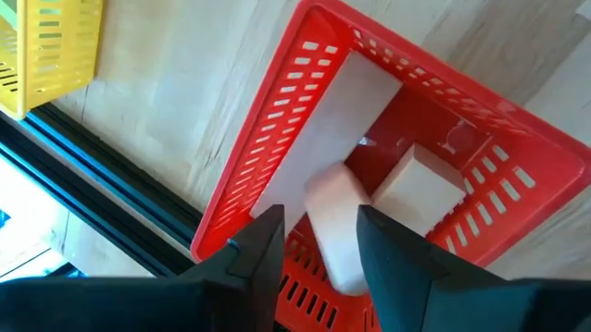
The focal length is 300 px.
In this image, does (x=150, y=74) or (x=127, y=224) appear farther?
(x=127, y=224)

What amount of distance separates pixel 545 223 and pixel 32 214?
1.504 ft

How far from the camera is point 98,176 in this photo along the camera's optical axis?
24.4 centimetres

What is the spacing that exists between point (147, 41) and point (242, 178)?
0.126 metres

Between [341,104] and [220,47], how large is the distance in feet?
0.289

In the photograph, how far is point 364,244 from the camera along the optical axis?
9.6 centimetres

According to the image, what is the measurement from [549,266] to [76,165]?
13.44 inches

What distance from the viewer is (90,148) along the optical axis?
244 millimetres

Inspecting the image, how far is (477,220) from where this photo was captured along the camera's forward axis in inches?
5.12

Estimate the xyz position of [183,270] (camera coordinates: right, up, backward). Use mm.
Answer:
(-99, -93, -264)

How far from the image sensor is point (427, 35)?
0.147m

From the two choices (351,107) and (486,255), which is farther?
(351,107)

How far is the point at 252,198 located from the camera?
0.193 m

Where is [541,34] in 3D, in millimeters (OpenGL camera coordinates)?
(110, 59, -132)

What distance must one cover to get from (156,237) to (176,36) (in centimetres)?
17.3

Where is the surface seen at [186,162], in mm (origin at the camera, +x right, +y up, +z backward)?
(-83, 3, -230)

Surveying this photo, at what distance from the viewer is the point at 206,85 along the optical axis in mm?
201

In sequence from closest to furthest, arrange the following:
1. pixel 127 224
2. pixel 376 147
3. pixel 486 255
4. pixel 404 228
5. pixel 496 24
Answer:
pixel 404 228
pixel 486 255
pixel 496 24
pixel 376 147
pixel 127 224

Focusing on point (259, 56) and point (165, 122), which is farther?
point (165, 122)

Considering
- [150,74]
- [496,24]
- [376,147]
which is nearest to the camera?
[496,24]

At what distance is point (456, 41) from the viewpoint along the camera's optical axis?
0.471 feet

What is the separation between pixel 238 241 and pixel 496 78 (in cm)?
14.4

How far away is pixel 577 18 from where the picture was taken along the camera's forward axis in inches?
4.97
